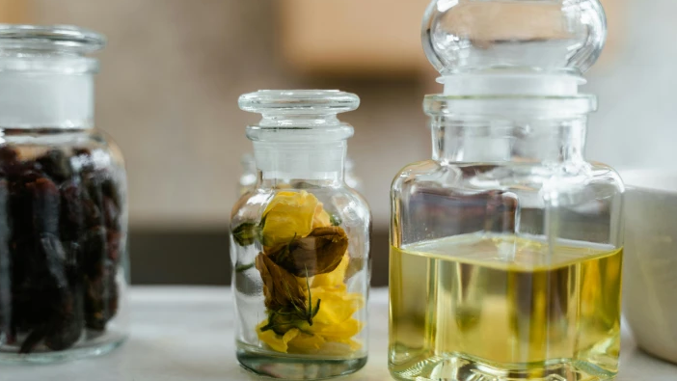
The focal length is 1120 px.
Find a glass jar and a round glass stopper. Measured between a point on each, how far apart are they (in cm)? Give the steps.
Glass jar: at (508, 204), depth ~ 35.4 cm
Round glass stopper: at (514, 24), depth ~ 37.7 cm
Gap in the image plane ~ 6.1 cm
Depth gap = 37.7 - 35.4 = 2.3 cm
Total distance = sqrt(gap in the image plane**2 + depth gap**2) = sqrt(6.1**2 + 2.3**2) = 6.5 cm
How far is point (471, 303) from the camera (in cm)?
36.1
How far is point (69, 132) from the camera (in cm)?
42.8
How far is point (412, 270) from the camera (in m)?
0.382
